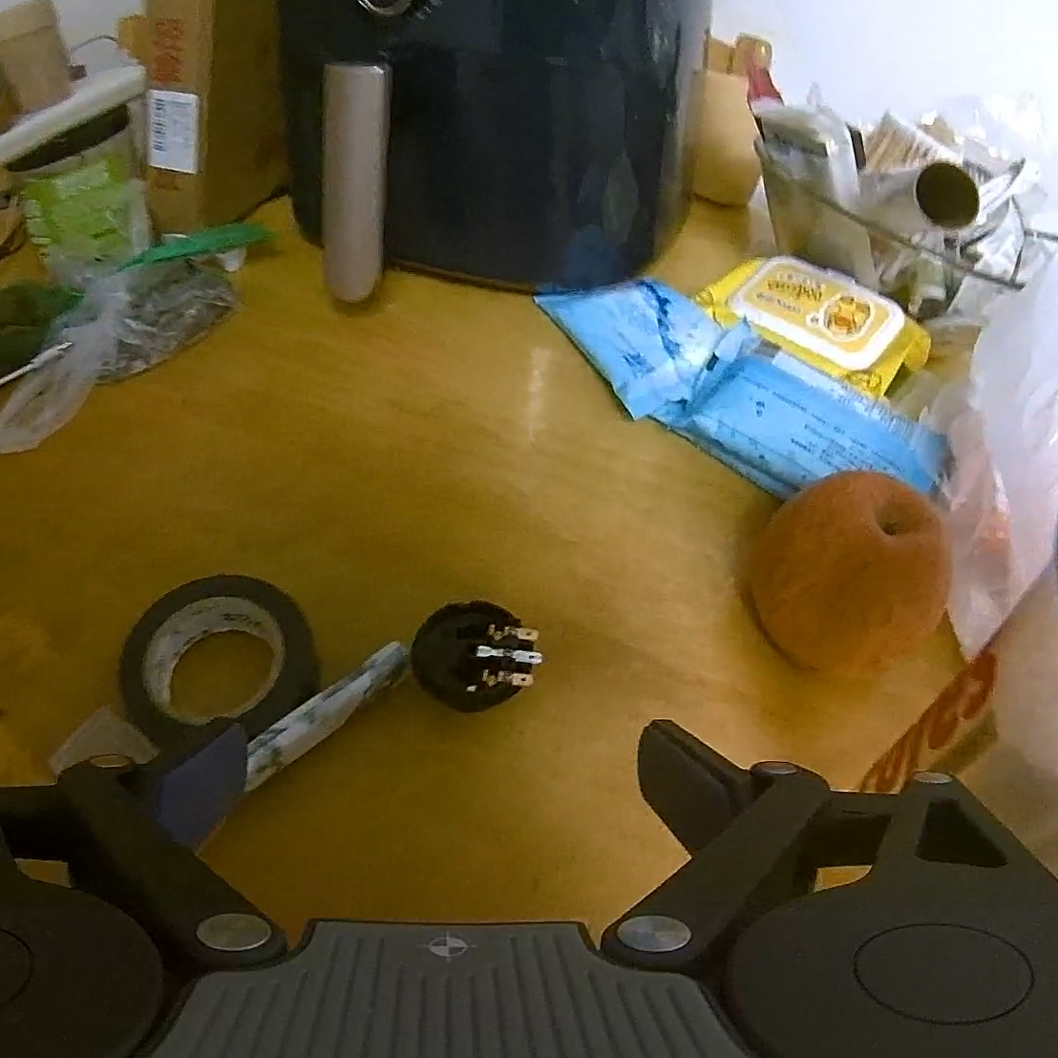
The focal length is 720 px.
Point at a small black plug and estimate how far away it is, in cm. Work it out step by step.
Pixel: (473, 658)
Endpoints: (426, 620), (519, 691)
Size in pixels = √((519 − 426)² + (691 − 620)²) = 117 px
Real size ≈ 4.1 cm
Depth = focal length × real size / size in pixels = 720 × 4.1 / 117 = 25.2 cm
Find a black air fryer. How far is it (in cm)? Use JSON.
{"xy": [491, 85], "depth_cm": 31.2}
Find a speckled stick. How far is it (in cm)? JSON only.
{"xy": [326, 713], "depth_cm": 23.1}
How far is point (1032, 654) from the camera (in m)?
0.10
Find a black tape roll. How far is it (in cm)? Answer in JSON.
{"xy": [216, 651], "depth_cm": 26.6}
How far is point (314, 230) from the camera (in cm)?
44.9
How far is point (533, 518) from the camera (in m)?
0.31
